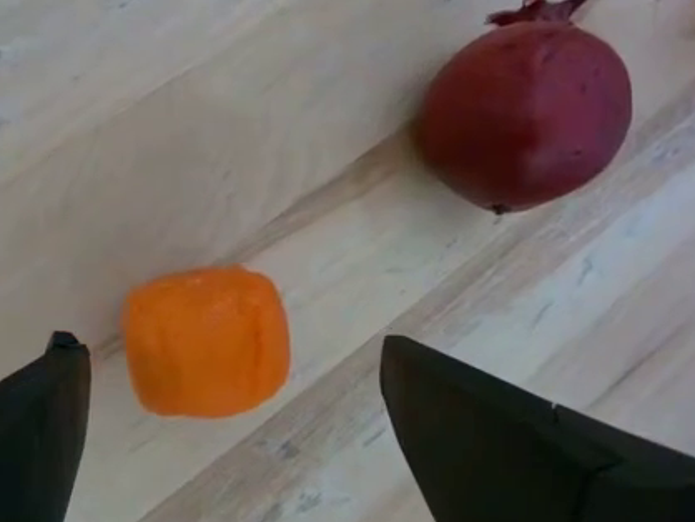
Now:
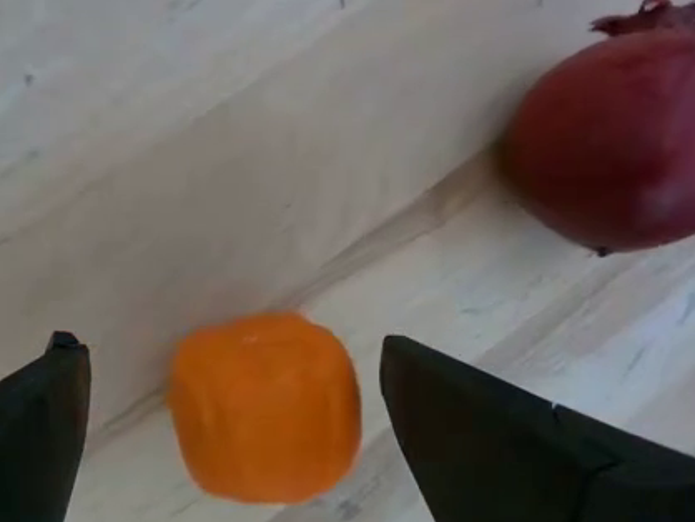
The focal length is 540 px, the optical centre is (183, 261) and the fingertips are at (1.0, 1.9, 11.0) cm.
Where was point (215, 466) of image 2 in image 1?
[164, 395]
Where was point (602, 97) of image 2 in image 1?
[488, 76]
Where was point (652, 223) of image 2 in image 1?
[534, 183]
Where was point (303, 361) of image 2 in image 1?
[244, 310]
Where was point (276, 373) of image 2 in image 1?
[221, 320]
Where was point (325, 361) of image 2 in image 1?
[263, 310]
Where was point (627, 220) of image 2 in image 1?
[514, 181]
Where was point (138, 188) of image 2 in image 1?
[95, 157]
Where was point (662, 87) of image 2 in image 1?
[532, 66]
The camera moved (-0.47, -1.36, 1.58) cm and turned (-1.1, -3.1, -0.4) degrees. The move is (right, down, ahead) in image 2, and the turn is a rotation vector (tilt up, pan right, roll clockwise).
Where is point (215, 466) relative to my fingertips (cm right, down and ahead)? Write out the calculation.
In image 1: (164, 395)
Lens distortion: small
With the camera's turn undone = (164, 395) rotated by (1.1, 3.1, 0.4) degrees = (192, 384)
Disparity in y = 384 - 466 = -82 px
Pixels from centre = 384 - 261 = 123 px
Depth = (focal length * move down - pixels from centre * move ahead) / disparity = (540 * (-1.36) - 123 * 1.58) / (-82) = (-734.4 - 194.34) / (-82) = -928.74 / (-82) = 11.3 cm
Right of the camera = (x - centre x) * depth / focal length = (215 - 183) * 11.3 / 540 = 0.7 cm
Down from the camera = (y - centre y) * depth / focal length = (466 - 261) * 11.3 / 540 = 4.3 cm
From the fingertips = (right, down, depth) - fingertips = (0.7, 4.3, 11.3) - (1.0, 1.9, 11.0) = (-0.3, 2.4, 0.3) cm
Would the fingertips close on that exact spot? no
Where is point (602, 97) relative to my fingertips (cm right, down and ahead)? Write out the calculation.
In image 1: (488, 76)
Lens distortion: small
With the camera's turn undone = (488, 76) rotated by (1.1, 3.1, 0.4) degrees = (531, 60)
Disparity in x = 531 - 602 = -71 px
Pixels from centre = 531 - 183 = 348 px
Depth = (focal length * move right - pixels from centre * move ahead) / disparity = (540 * (-0.47) - 348 * 1.58) / (-71) = (-253.8 - 549.84) / (-71) = -803.64 / (-71) = 11.3 cm
Right of the camera = (x - centre x) * depth / focal length = (602 - 183) * 11.3 / 540 = 8.8 cm
Down from the camera = (y - centre y) * depth / focal length = (97 - 261) * 11.3 / 540 = -3.4 cm
From the fingertips = (right, down, depth) - fingertips = (8.8, -3.4, 11.3) - (1.0, 1.9, 11.0) = (7.8, -5.3, 0.3) cm
Would the fingertips close on that exact spot? no
